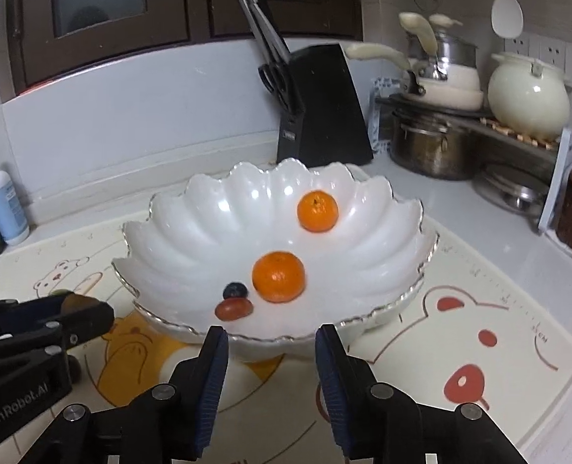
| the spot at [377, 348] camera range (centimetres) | 23 |
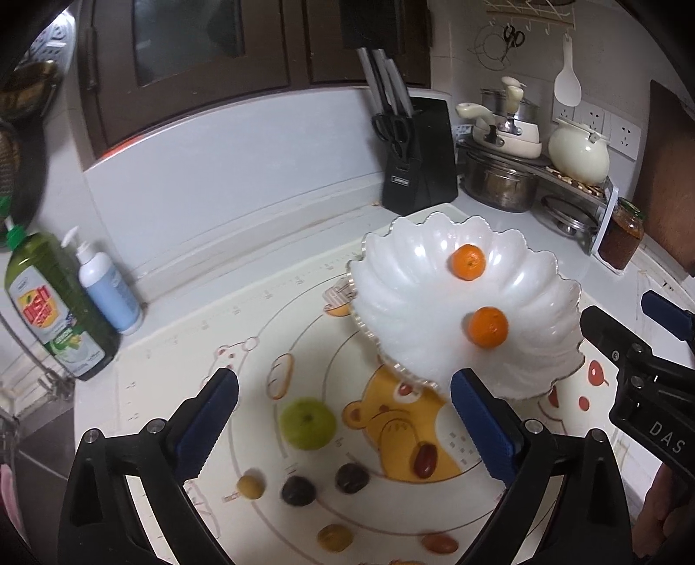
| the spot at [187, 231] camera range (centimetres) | 37 |
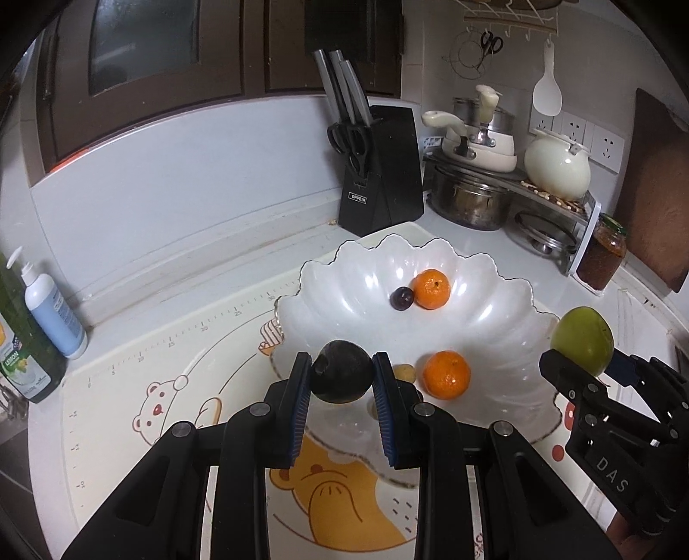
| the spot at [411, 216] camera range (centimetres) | 50 |
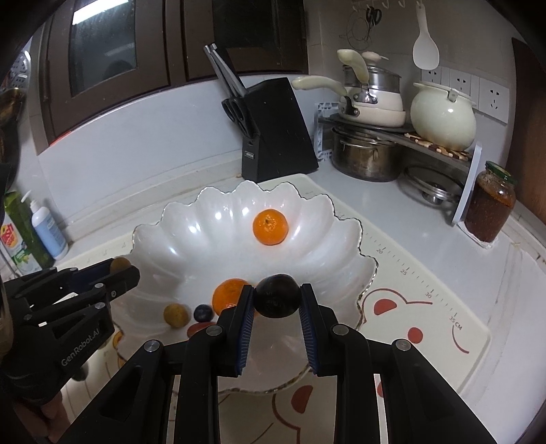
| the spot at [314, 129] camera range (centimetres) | 49 |
